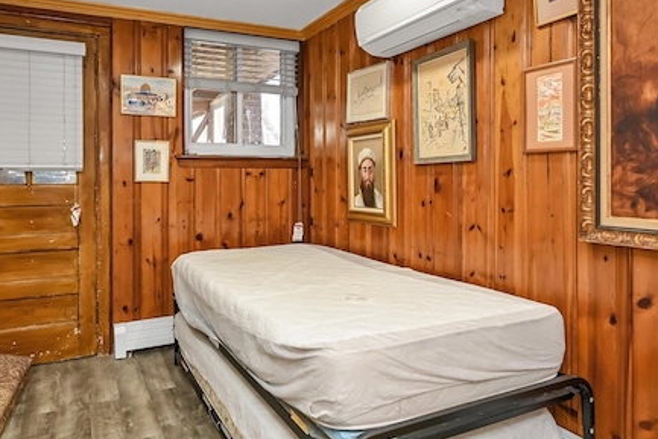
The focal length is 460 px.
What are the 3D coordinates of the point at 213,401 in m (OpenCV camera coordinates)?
(-0.55, 0.85, 2.20)

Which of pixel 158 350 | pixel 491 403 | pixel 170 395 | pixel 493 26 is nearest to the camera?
pixel 491 403

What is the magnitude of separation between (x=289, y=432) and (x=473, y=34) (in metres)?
1.85

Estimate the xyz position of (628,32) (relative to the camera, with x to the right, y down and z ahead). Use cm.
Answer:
(98, -62, 155)

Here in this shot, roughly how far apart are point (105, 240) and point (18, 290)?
0.59m

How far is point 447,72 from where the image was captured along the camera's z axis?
227 cm

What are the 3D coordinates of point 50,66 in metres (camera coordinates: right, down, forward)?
(-1.81, -1.00, 2.77)

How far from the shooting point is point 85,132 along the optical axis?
291cm

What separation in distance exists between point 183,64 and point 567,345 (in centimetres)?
283

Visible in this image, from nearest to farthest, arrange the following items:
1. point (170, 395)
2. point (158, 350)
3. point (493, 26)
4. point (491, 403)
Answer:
1. point (491, 403)
2. point (493, 26)
3. point (170, 395)
4. point (158, 350)

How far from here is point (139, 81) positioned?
3.01 meters

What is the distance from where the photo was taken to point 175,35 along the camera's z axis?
3109 mm

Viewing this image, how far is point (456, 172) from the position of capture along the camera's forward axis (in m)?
2.30

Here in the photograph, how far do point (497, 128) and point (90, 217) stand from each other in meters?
2.55

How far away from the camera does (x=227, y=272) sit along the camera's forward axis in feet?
7.59

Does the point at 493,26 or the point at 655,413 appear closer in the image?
the point at 655,413

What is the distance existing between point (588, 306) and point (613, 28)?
3.19 feet

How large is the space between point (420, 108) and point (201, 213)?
5.79 feet

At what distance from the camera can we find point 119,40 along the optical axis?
2934 mm

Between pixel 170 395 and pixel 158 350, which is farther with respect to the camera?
pixel 158 350

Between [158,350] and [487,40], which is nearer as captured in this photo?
[487,40]

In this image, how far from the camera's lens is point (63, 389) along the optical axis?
2.60 m

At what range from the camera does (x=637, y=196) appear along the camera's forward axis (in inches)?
62.2
